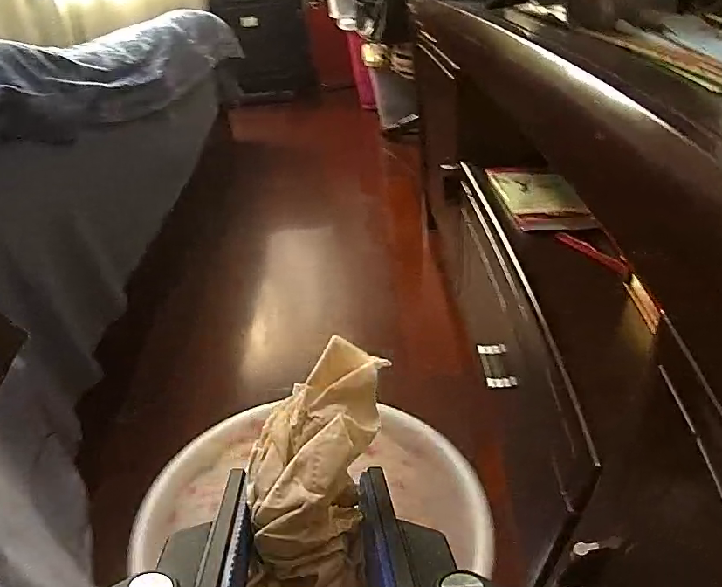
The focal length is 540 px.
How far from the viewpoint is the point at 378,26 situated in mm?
1523

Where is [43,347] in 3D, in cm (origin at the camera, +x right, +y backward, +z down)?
(-48.9, -72.1, 7.5)

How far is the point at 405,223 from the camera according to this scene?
1.497 meters

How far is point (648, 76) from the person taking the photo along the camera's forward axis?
1.061 ft

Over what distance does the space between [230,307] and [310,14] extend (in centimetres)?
184.3

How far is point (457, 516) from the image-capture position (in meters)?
0.316

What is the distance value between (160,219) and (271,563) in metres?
1.266

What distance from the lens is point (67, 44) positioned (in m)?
2.533

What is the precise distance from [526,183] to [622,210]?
1.576 ft

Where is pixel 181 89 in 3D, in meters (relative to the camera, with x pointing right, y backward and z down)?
(-0.489, -1.372, -0.585)

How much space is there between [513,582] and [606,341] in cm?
36.6

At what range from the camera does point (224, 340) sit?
1143mm

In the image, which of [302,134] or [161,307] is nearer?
[161,307]

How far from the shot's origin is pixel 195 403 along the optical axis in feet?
3.237

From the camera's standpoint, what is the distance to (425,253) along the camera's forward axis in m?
1.362

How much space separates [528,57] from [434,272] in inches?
34.48

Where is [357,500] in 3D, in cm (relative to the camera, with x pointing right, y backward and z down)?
(0.0, -10.4, 4.2)

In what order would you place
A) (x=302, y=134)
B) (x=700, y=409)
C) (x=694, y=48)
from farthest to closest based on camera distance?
(x=302, y=134) → (x=694, y=48) → (x=700, y=409)

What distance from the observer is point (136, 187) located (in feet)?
3.655

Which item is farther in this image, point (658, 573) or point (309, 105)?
point (309, 105)

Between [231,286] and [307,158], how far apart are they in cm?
81.4

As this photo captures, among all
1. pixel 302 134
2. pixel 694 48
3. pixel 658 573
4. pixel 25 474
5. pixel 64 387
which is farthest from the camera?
pixel 302 134
